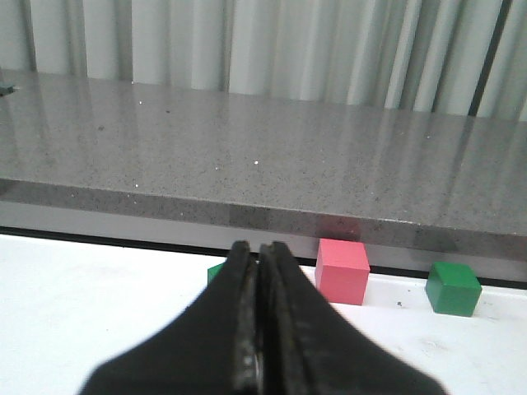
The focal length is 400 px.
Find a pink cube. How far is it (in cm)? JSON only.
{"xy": [342, 267], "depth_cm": 51.1}
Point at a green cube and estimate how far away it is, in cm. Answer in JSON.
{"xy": [453, 287], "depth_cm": 51.5}
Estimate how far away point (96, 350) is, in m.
0.444
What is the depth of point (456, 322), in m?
0.523
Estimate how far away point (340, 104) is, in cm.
111.6
